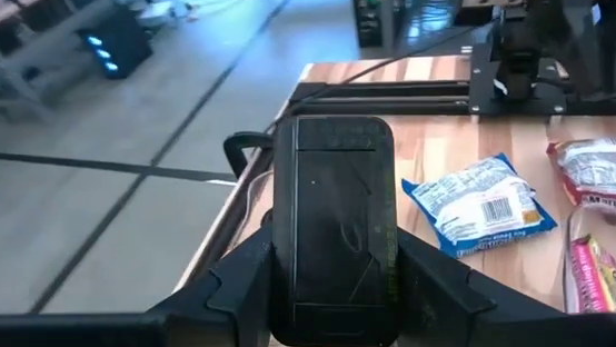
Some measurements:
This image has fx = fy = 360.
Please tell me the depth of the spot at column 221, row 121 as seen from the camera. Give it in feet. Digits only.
7.7

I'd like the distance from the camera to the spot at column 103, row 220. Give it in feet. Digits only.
6.3

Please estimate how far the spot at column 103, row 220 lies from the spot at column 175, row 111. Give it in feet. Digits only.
3.3

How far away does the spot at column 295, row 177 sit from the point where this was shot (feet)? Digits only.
0.3

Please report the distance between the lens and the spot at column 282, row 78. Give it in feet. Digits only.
8.4

